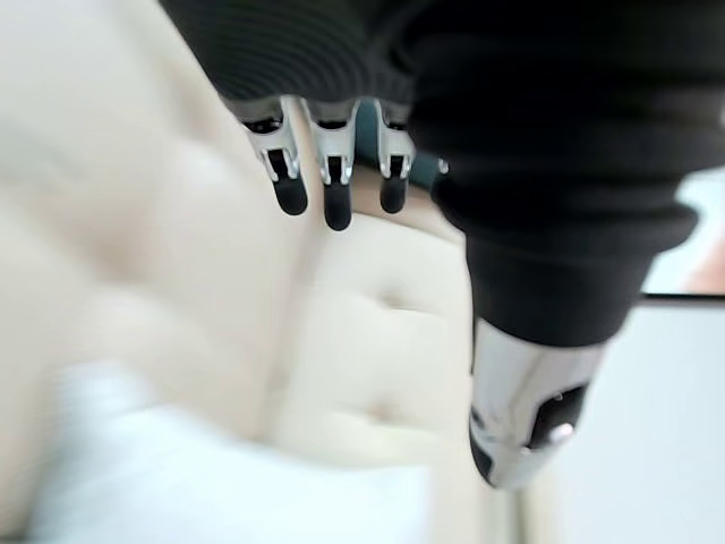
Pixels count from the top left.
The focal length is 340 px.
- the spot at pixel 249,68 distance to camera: 7.3 centimeters.
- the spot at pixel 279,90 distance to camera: 7.7 centimeters.
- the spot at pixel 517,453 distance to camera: 10.9 centimeters.
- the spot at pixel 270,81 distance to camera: 7.5 centimeters.
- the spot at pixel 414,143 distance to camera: 6.8 centimeters.
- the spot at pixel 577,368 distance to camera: 8.0 centimeters.
